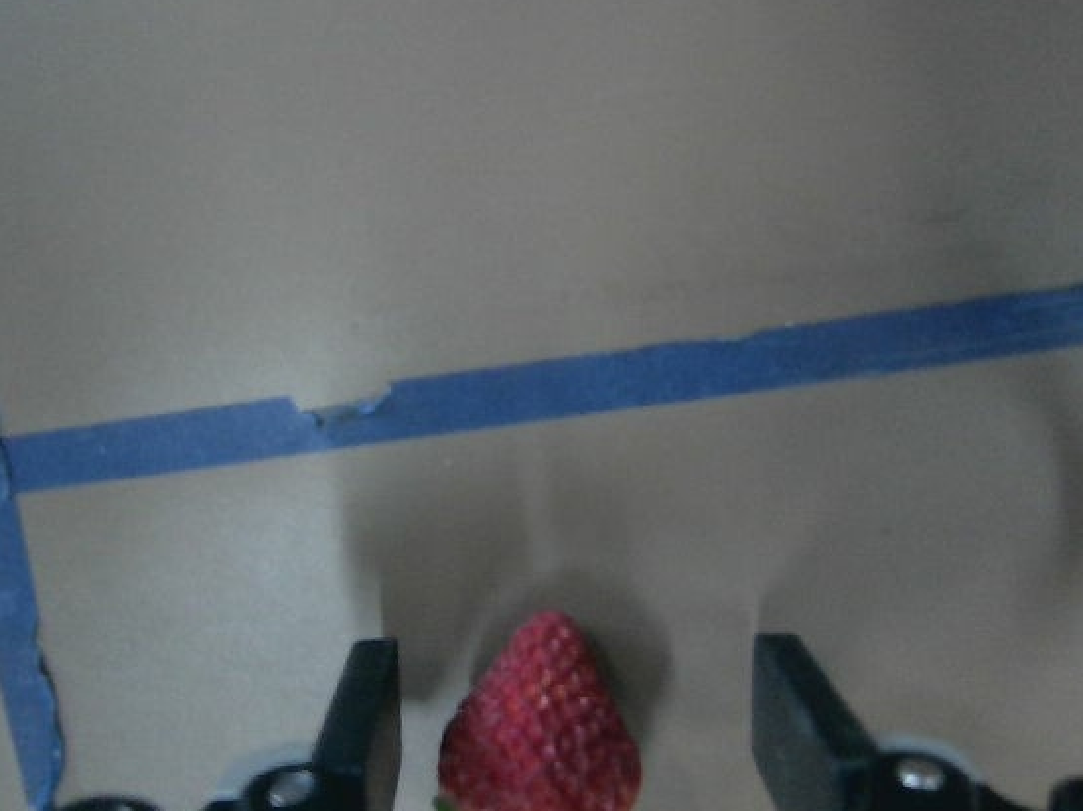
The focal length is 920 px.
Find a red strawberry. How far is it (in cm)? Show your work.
Pixel: (537, 750)
Opposite edges: (452, 718), (620, 718)
Size in the image = 620 − 452 = 168 px
Actual size ≈ 2.6 cm
Distance from the camera = focal length × actual size / size in the image = 920 × 2.6 / 168 = 14.2 cm
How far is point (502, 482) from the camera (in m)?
0.151
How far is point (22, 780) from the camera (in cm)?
16.1
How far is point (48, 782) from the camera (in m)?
0.161
